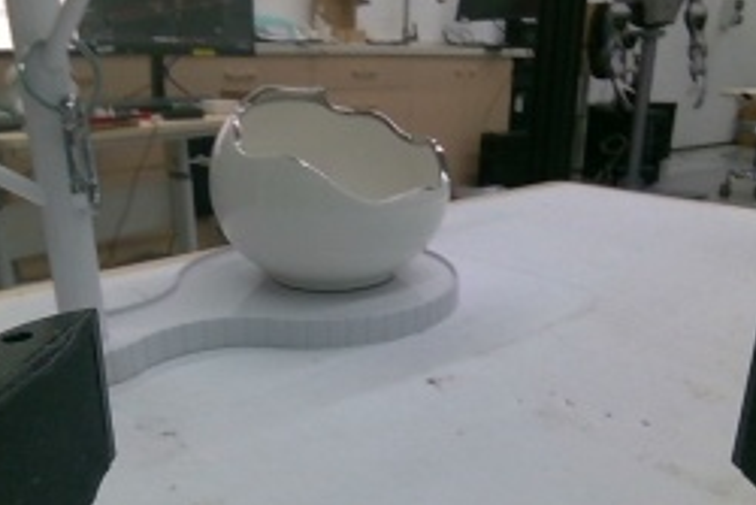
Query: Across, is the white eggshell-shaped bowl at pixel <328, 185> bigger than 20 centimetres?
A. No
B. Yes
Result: A. No
